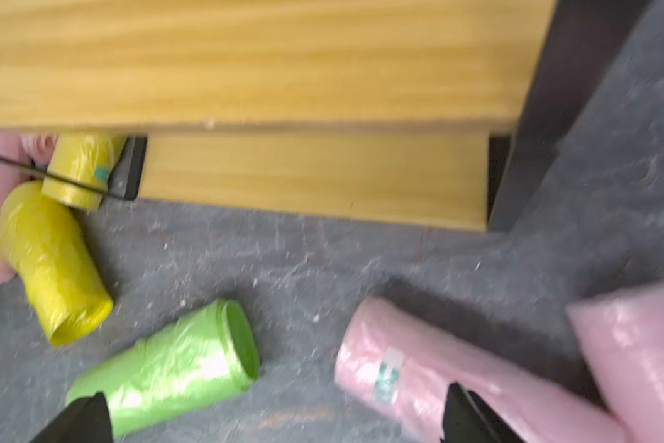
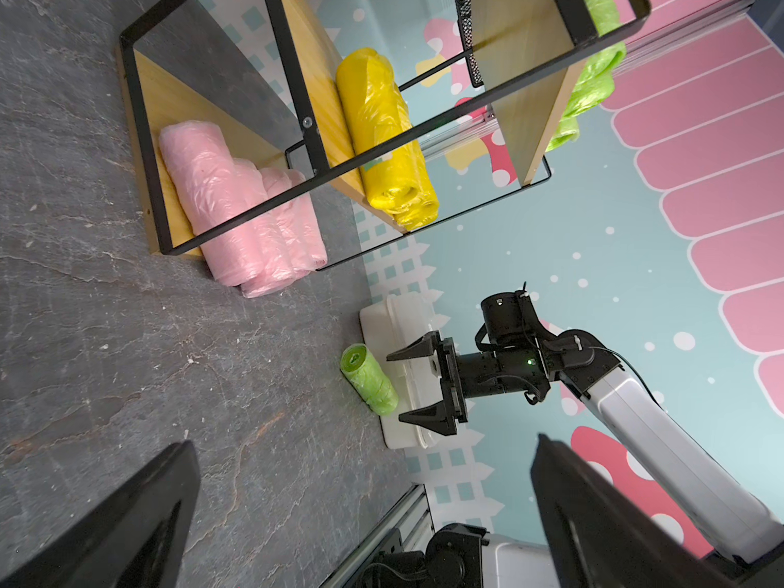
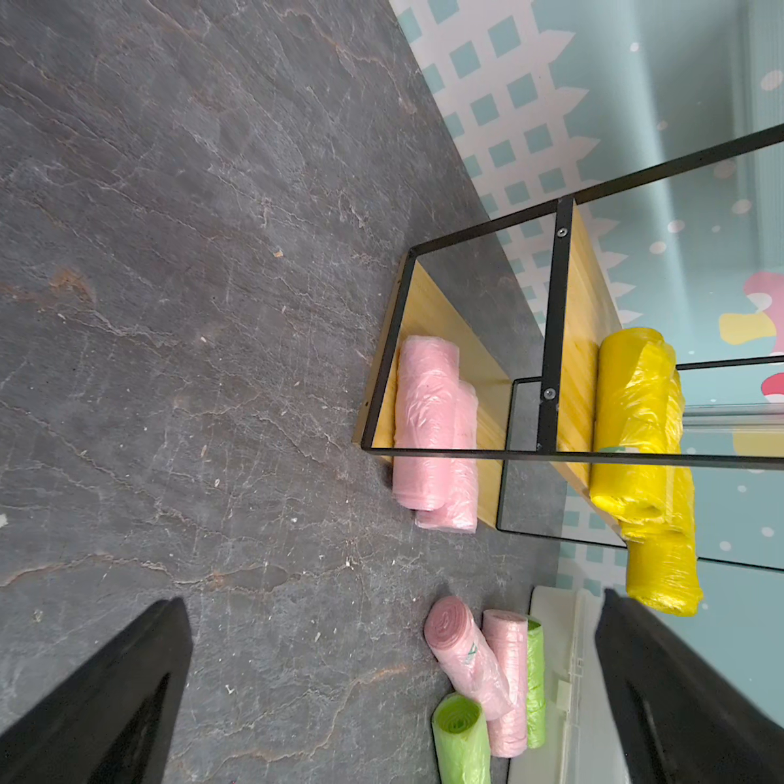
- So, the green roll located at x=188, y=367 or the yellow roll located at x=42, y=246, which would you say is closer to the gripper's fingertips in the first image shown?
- The green roll.
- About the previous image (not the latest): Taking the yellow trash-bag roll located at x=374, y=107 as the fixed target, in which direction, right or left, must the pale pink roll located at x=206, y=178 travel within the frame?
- Right.
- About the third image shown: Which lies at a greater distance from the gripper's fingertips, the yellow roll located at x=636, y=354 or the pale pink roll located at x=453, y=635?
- The pale pink roll.
